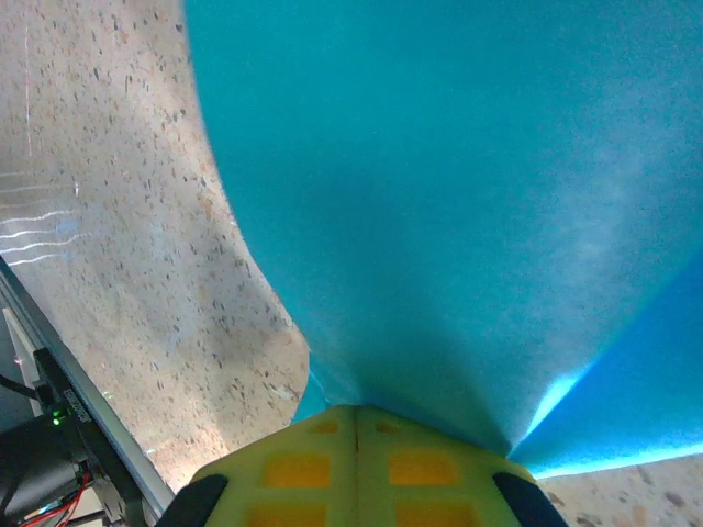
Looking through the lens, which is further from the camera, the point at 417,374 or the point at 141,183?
the point at 141,183

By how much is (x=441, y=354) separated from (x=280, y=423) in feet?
0.216

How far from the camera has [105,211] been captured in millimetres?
177

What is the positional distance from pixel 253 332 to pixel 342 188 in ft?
0.184

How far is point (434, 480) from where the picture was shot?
0.208ft

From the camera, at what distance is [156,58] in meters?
0.116

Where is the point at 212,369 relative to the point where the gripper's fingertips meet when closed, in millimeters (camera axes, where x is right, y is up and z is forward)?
(-48, 1, 50)

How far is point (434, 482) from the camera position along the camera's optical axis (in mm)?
63

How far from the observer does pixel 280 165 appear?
91 millimetres

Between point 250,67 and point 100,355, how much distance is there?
225 mm

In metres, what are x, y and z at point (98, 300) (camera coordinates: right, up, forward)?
(-0.132, -0.017, 0.220)

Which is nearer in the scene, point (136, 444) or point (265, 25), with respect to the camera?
point (265, 25)

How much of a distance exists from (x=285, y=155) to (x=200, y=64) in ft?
0.116

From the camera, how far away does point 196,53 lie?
0.101 meters

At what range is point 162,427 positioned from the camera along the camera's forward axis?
0.201m

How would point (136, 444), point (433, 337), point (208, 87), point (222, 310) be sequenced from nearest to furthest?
point (433, 337)
point (208, 87)
point (222, 310)
point (136, 444)

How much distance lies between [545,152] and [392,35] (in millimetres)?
29

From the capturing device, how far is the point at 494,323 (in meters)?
0.065

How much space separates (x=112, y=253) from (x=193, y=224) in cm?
8.3

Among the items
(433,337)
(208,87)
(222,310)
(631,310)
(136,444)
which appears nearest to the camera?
(631,310)

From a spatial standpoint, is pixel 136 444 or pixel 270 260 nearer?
pixel 270 260

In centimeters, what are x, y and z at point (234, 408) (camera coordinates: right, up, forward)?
(-3.9, -4.6, 13.9)

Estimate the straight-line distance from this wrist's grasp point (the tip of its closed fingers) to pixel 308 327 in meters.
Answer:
0.025

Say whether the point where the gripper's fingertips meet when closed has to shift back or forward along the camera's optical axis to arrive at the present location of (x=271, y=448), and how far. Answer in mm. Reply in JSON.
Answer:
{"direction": "back", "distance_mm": 21}

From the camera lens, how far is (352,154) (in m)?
0.075

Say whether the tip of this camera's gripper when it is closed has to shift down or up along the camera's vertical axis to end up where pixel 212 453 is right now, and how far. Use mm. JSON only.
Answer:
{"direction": "down", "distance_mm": 37}

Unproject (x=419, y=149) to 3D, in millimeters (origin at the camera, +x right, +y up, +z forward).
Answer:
(10, 18, 66)
